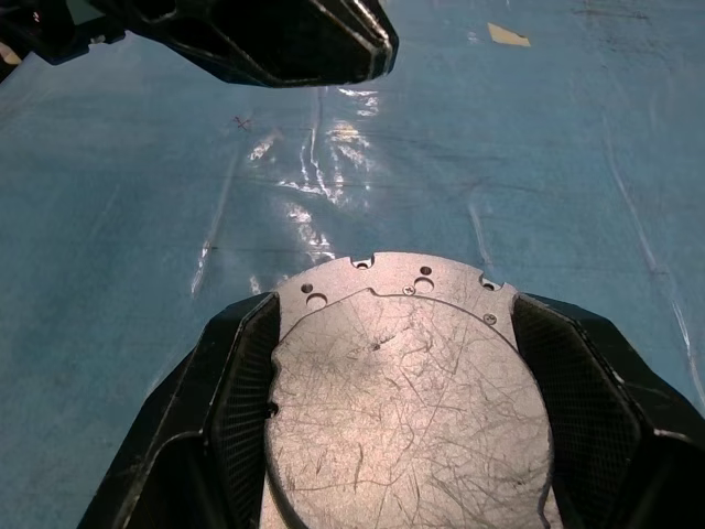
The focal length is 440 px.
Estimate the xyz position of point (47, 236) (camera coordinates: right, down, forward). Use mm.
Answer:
(-110, -11, 160)

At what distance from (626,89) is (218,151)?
22.4cm

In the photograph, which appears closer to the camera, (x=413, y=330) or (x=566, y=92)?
(x=413, y=330)

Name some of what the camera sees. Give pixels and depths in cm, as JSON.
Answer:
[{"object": "scratched round silver-grey metal lid", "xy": [402, 419], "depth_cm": 7.9}]

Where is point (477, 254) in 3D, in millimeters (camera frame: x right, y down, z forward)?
(50, -5, 166)

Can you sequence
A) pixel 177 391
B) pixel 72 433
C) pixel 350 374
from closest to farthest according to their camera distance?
pixel 177 391
pixel 350 374
pixel 72 433

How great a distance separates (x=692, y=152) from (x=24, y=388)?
293 mm

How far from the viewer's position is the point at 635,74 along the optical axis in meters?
0.251

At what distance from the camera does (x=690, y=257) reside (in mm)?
172

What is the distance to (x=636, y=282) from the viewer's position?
16.3 cm

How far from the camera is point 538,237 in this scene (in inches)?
6.79

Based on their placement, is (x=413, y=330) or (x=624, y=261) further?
(x=624, y=261)

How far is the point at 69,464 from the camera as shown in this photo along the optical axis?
11.6 centimetres

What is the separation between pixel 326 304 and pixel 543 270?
0.099 metres

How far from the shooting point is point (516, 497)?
0.230 feet

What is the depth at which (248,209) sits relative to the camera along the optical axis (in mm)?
173

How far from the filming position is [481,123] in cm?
21.4
